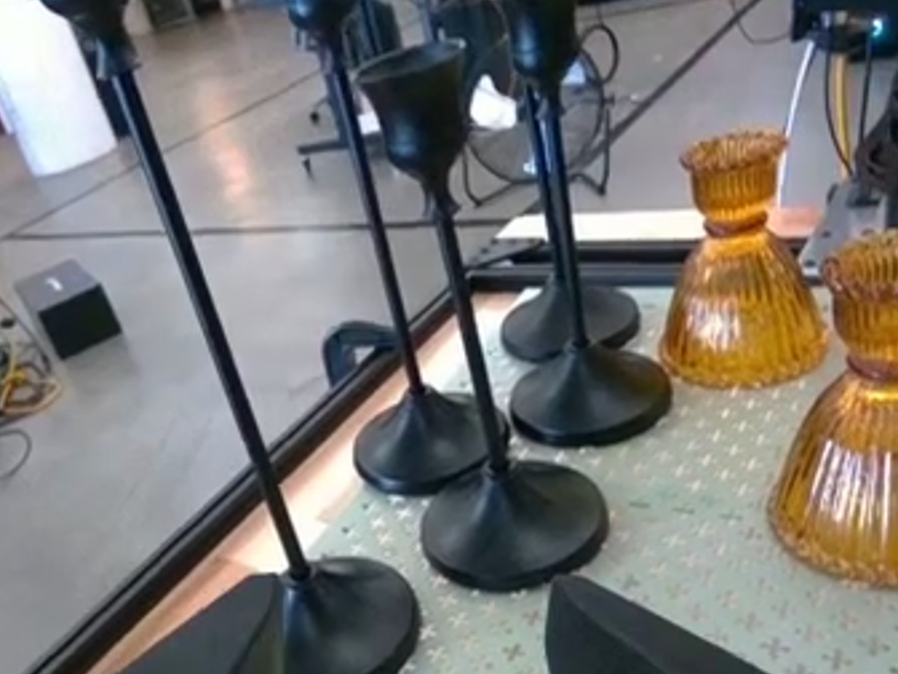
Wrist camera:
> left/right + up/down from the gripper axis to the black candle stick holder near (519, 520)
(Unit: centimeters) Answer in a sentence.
In the gripper frame, pointing the fingers straight at the black candle stick holder near (519, 520) calls for a shift of 5.3 centimeters right and 6.8 centimeters down.
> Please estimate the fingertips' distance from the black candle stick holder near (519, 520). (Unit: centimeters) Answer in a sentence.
Distance from the claw tips to the black candle stick holder near (519, 520) is estimated at 20.1 centimeters.
